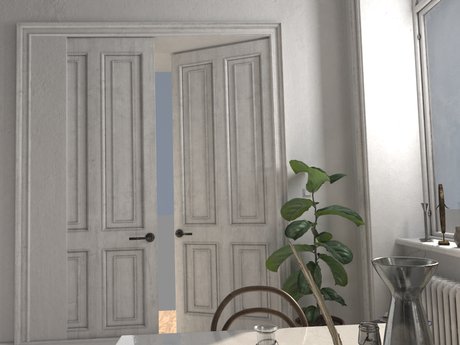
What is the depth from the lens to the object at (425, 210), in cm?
300.6
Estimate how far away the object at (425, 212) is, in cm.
312.6
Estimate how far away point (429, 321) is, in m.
2.31
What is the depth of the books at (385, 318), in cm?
231.5
